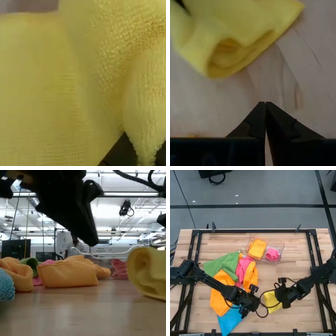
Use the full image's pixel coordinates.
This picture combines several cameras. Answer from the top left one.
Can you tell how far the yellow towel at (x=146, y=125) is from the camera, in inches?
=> 3in.
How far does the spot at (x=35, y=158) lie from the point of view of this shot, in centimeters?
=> It's 14cm away.
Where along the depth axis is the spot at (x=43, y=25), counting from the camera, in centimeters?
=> 15cm or so.
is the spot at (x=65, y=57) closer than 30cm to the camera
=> Yes
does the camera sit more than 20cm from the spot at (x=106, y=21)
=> No
